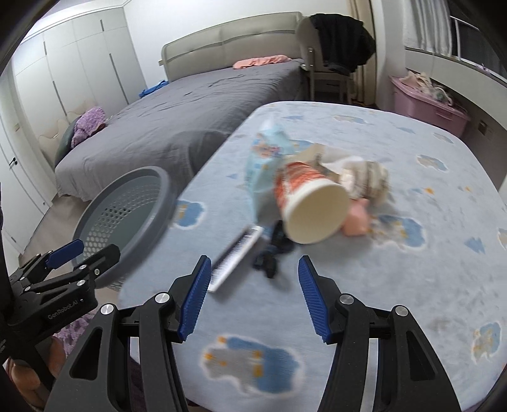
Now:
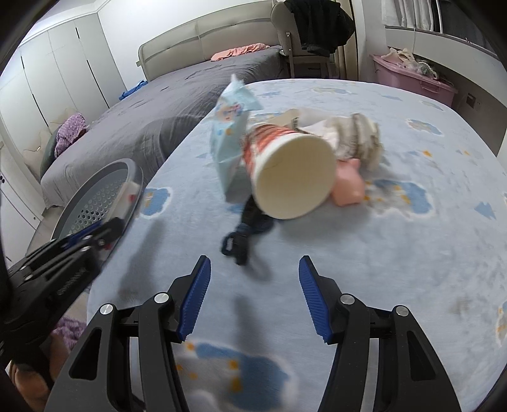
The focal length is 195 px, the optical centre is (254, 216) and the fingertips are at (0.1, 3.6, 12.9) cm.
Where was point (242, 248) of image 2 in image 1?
[272, 266]
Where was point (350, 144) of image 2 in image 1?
[362, 186]
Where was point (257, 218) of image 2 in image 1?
[282, 240]
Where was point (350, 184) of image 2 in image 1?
[358, 221]
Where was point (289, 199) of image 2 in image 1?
[309, 229]
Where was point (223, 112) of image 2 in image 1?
[261, 147]
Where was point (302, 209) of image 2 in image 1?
[318, 236]
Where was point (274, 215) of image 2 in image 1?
[297, 241]
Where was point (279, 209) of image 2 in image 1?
[302, 236]
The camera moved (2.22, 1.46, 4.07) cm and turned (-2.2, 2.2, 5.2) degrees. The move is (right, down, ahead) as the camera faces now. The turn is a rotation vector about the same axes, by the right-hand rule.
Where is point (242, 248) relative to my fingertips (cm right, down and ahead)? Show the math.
Same point in image 1: (272, 266)
Lens distortion: small
With the camera's turn undone = (272, 266) rotated by (2.2, -2.2, -5.2) degrees = (268, 256)
Parallax in x = 268 - 242 = 26 px
Pixels from centre = 268 - 254 = 14 px
Depth = (focal length * move right - pixels from centre * move ahead) / parallax = (195 * 2.22 - 14 * 4.07) / 26 = (432.9 - 56.98) / 26 = 375.92 / 26 = 14.5 cm
Right of the camera = (x - centre x) * depth / focal length = (242 - 254) * 14.5 / 195 = -0.9 cm
Down from the camera = (y - centre y) * depth / focal length = (248 - 216) * 14.5 / 195 = 2.4 cm
From the fingertips = (right, down, depth) - fingertips = (-0.9, 2.4, 14.5) - (0.1, 3.6, 12.9) = (-1.0, -1.2, 1.6) cm
Between the fingers? no
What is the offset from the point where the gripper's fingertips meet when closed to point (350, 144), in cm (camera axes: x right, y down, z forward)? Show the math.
Same point in image 1: (362, 186)
Lens distortion: too large to triangulate
Estimated depth ~ 15.5 cm
Right of the camera ~ 8.8 cm
Down from the camera ~ -6.6 cm
From the fingertips = (right, down, depth) - fingertips = (8.8, -6.6, 15.5) - (0.1, 3.6, 12.9) = (8.7, -10.2, 2.6) cm
Between the fingers? no
